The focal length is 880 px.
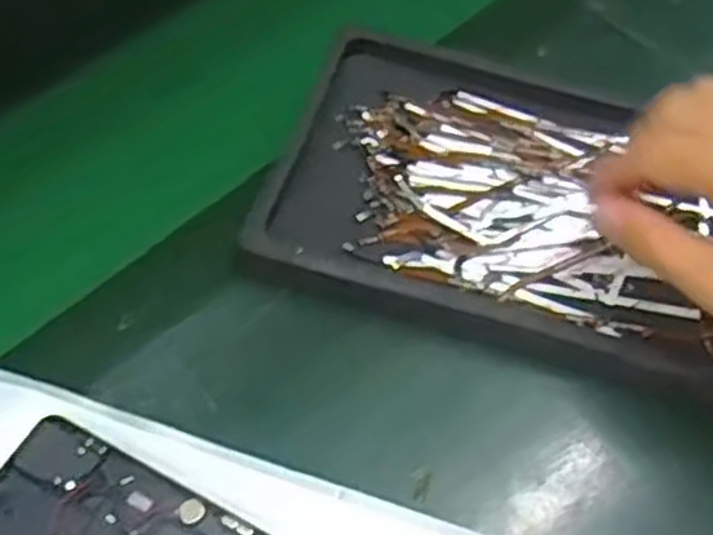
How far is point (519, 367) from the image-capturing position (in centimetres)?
40.2

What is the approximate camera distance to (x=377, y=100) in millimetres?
465

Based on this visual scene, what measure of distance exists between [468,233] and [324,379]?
3.81 inches

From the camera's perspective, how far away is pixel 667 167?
33.0 cm

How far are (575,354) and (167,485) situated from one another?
0.601 feet

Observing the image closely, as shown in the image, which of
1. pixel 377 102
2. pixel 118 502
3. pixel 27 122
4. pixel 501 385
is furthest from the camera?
pixel 27 122

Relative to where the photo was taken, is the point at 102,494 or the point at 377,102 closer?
the point at 102,494

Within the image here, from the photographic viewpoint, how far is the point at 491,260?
0.415m

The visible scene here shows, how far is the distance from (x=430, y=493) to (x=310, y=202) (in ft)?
0.489

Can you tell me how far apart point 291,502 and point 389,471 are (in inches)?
1.76

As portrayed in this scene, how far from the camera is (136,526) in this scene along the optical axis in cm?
35.9

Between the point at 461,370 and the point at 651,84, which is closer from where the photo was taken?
the point at 461,370

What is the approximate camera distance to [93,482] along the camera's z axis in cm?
36.8

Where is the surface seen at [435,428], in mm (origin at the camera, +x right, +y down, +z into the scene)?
(36, 72, 391)

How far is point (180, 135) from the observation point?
0.710m

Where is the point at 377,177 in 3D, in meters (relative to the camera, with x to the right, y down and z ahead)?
(0.011, -0.044, 0.435)

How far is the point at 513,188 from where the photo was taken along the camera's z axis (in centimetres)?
42.9

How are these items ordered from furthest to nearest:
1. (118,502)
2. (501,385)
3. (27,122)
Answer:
1. (27,122)
2. (501,385)
3. (118,502)

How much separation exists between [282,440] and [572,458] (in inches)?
5.01

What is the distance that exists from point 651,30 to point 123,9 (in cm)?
39.9

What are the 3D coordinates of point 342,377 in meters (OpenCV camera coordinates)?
(-0.006, 0.051, 0.405)

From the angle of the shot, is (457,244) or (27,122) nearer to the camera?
(457,244)

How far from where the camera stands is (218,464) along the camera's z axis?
0.371 meters
